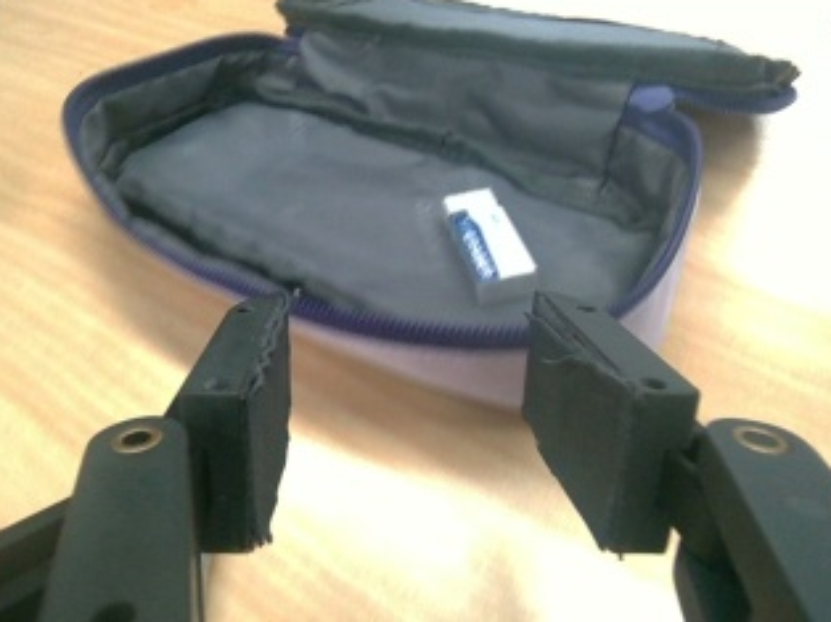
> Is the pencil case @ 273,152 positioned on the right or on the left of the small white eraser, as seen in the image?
left
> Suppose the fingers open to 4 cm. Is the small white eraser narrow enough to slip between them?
yes
